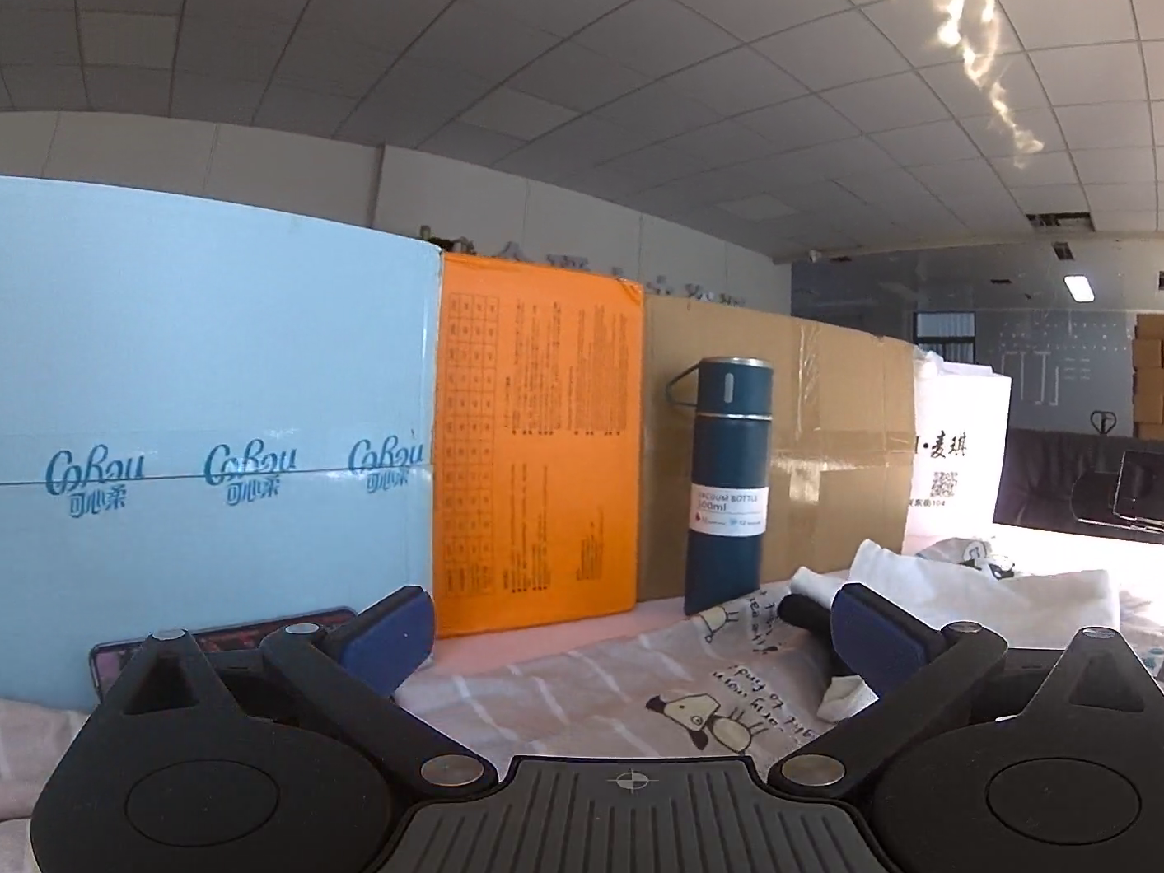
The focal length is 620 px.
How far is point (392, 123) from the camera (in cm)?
329.6
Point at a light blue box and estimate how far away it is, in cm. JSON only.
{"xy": [197, 434], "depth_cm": 24.5}
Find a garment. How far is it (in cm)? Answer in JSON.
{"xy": [1003, 591], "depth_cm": 41.9}
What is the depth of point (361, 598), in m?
0.326
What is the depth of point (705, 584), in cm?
50.2
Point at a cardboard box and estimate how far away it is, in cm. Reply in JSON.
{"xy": [839, 434], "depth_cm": 65.9}
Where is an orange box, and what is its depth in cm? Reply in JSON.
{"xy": [538, 441], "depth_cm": 46.8}
